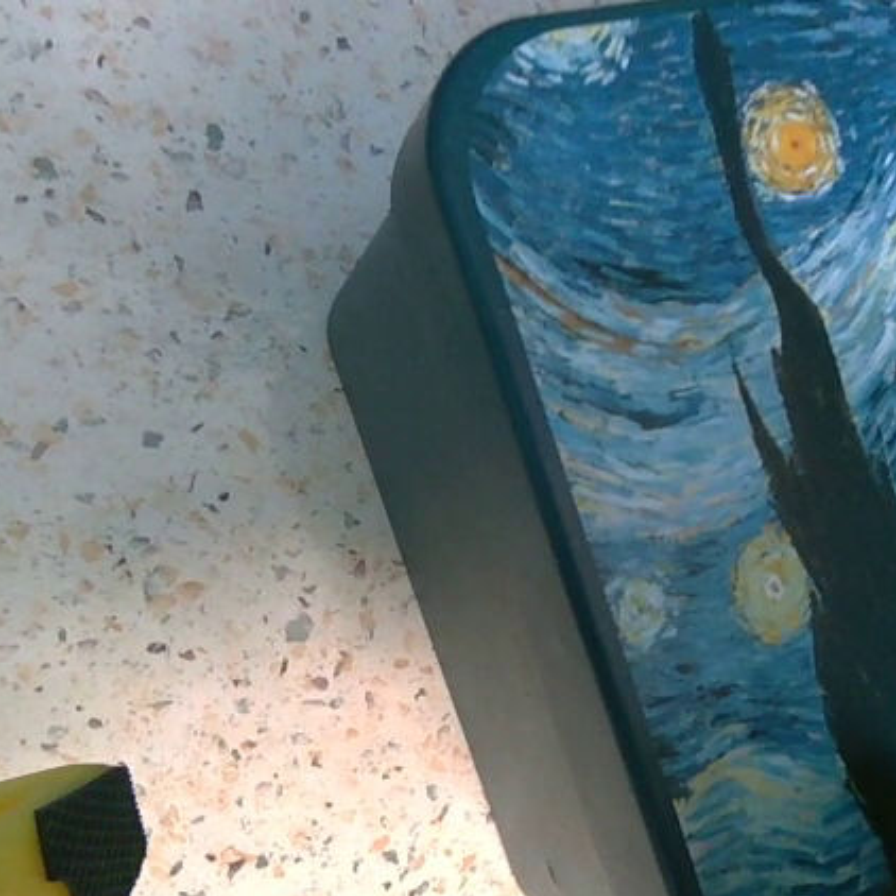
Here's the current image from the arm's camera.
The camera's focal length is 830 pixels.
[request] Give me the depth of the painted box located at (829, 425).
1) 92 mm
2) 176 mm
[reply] 1
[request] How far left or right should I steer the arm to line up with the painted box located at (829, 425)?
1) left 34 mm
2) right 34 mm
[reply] 2
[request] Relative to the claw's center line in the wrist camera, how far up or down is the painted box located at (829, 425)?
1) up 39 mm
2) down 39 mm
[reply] 1
